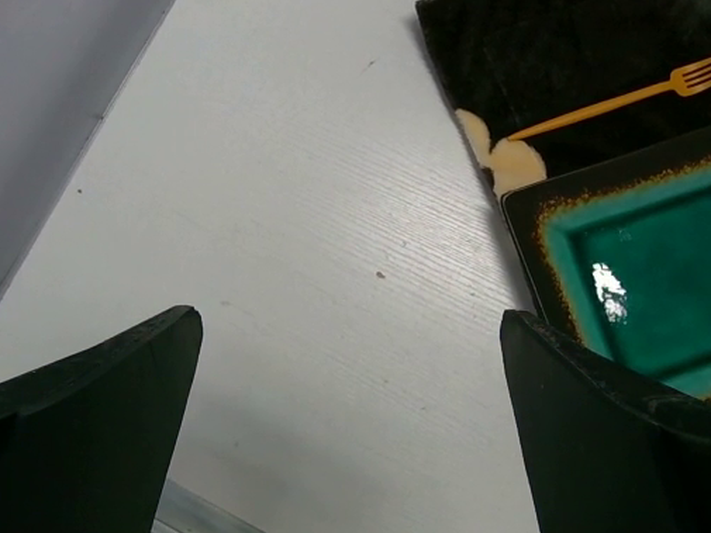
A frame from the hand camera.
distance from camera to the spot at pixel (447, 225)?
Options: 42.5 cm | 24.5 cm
42.5 cm
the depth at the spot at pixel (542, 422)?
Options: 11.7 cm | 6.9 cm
11.7 cm
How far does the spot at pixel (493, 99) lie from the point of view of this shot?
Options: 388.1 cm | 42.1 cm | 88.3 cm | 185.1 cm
42.1 cm
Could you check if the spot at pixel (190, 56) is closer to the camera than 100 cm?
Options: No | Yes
Yes
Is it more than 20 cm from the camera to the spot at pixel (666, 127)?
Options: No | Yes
Yes
